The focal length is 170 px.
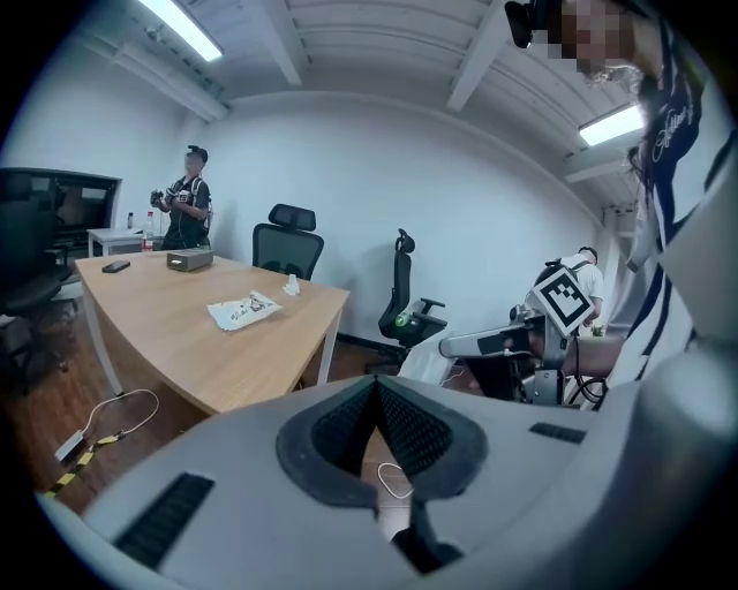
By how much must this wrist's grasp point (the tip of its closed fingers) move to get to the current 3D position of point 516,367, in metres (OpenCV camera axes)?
(0.174, 0.042, 0.063)

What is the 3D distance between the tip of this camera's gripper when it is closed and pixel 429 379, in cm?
13.8

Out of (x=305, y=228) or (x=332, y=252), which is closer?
(x=305, y=228)

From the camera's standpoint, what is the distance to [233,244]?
5.383 feet

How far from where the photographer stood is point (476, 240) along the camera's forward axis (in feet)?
5.307

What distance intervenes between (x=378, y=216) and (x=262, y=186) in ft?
4.269

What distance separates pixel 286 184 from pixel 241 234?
742 millimetres

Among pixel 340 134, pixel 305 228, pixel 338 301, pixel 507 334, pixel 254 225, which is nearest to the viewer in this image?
pixel 507 334

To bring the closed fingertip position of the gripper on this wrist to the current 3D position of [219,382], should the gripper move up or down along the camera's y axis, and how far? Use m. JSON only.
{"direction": "down", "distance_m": 0.082}

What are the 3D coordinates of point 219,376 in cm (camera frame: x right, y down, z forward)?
(-23.6, 13.1, 20.3)

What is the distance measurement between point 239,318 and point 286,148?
2.002m

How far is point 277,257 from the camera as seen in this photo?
3.848 ft

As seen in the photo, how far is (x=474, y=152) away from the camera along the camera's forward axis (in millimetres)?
1400

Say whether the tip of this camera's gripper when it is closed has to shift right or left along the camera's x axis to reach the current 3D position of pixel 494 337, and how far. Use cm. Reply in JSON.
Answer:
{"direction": "right", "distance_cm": 13.1}

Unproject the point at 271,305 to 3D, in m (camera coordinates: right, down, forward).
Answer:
(-0.273, 0.038, 0.435)

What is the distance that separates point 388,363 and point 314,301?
1066 mm

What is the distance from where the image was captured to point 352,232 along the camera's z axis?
1627 millimetres

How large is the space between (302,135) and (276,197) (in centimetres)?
73.3

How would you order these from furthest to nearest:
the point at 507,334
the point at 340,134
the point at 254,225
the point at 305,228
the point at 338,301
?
the point at 254,225 → the point at 340,134 → the point at 305,228 → the point at 338,301 → the point at 507,334

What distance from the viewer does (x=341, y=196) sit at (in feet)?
5.079

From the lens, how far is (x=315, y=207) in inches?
61.97

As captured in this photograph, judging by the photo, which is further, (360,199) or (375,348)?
(375,348)

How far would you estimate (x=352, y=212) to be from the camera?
62.38 inches

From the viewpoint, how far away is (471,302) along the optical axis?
1.751 m

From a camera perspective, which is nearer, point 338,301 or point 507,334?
point 507,334

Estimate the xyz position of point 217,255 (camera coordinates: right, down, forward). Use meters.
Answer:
(-1.846, -0.439, 1.656)

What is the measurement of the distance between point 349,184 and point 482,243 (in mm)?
1479
